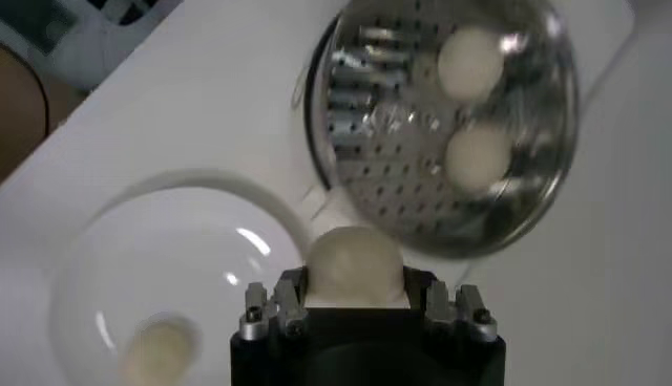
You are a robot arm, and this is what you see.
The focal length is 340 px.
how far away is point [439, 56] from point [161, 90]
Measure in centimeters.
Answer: ~35.0 centimeters
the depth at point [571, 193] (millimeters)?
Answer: ~560 millimeters
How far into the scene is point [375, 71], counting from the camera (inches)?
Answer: ~14.8 inches
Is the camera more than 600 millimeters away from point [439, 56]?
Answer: nope
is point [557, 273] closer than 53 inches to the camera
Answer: yep
